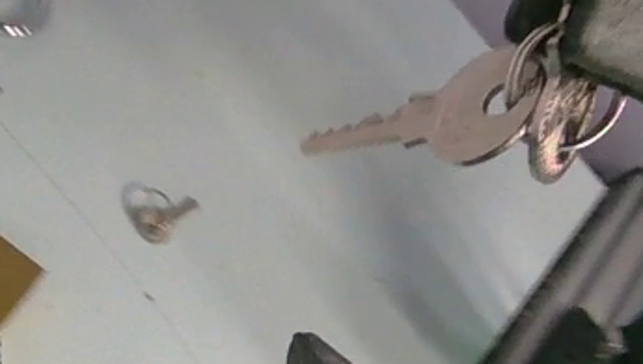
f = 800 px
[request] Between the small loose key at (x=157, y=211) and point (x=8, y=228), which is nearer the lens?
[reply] Point (x=8, y=228)
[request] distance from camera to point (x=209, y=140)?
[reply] About 47.1 cm
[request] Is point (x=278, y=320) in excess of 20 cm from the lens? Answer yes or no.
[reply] Yes
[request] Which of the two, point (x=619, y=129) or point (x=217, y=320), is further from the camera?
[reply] Point (x=619, y=129)
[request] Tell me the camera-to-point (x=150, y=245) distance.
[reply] About 40.8 cm
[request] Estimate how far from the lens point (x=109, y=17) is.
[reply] About 46.8 cm
